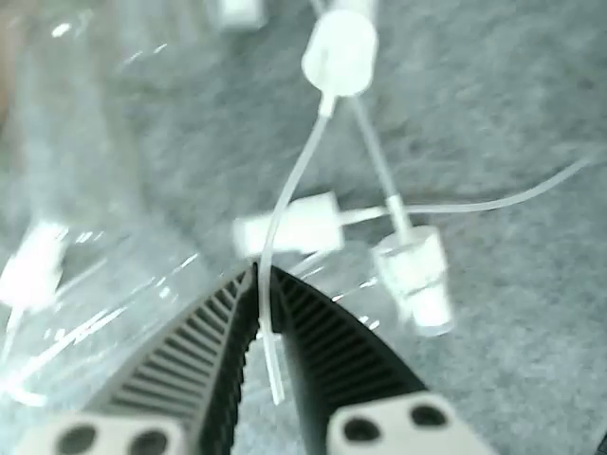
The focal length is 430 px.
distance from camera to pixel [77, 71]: 19.3 centimeters.
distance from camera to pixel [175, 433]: 7.1 centimeters.
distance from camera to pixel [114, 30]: 18.7 centimeters.
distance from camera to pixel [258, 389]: 21.5 centimeters.
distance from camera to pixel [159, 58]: 18.7 centimeters.
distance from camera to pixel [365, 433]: 7.3 centimeters.
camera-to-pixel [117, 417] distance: 7.5 centimeters.
